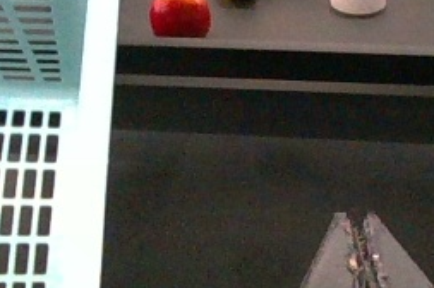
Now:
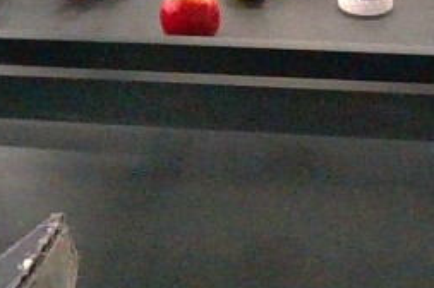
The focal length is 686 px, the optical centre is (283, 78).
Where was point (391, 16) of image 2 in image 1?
[385, 15]
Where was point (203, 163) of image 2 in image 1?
[192, 168]
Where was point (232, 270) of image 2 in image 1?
[222, 278]
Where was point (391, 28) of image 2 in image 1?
[385, 27]
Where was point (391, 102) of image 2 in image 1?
[384, 104]
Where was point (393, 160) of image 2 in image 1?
[386, 163]
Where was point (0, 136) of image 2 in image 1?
out of view
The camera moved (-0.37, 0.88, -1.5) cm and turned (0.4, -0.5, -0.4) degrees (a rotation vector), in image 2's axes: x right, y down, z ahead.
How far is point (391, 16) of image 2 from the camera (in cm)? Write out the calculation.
Match in image 1: (385, 15)
Lens distortion: small
Without the rotation = (385, 15) rotated by (-0.4, 0.5, 0.4) degrees = (391, 20)
Disparity in y = 20 - 16 = 4 px, too small to triangulate
Depth ≈ 114.5 cm
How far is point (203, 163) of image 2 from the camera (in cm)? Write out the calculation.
Match in image 1: (192, 168)
Lens distortion: small
Without the rotation = (192, 168) rotated by (-0.4, 0.5, 0.4) degrees = (197, 172)
Disparity in y = 172 - 163 = 9 px, too small to triangulate
Depth ≈ 81.3 cm
